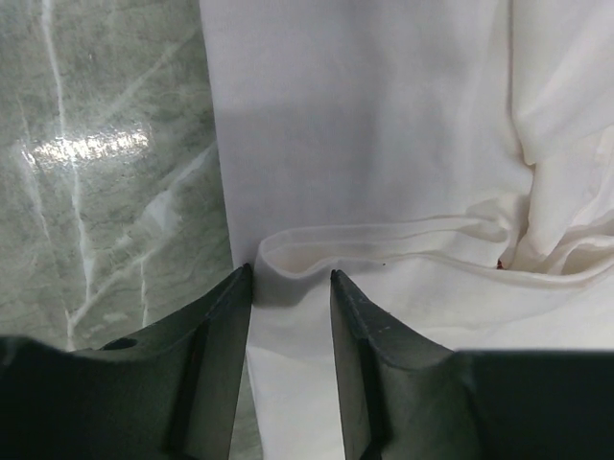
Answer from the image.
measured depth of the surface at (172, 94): 4.5 inches
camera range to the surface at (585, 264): 6.2 inches
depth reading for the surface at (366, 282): 6.3 inches
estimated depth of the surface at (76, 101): 4.3 inches
